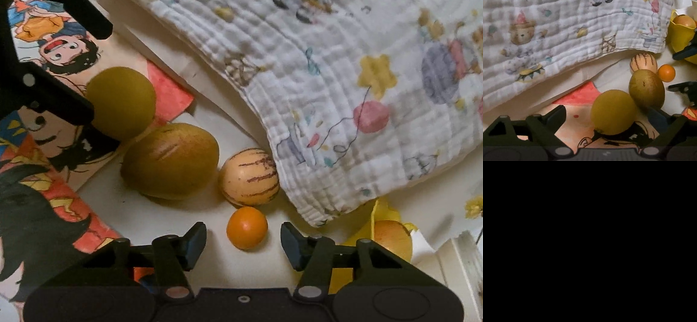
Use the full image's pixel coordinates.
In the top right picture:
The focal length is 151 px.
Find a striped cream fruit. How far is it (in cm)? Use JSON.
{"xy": [643, 62], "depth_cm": 26.3}
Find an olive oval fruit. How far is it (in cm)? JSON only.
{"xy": [647, 88], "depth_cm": 19.9}
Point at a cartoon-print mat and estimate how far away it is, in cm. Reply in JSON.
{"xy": [573, 102], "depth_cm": 23.6}
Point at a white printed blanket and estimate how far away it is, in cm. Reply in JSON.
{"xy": [544, 11], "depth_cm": 14.7}
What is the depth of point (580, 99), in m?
0.242
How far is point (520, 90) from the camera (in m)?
0.138
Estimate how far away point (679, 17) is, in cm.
29.1
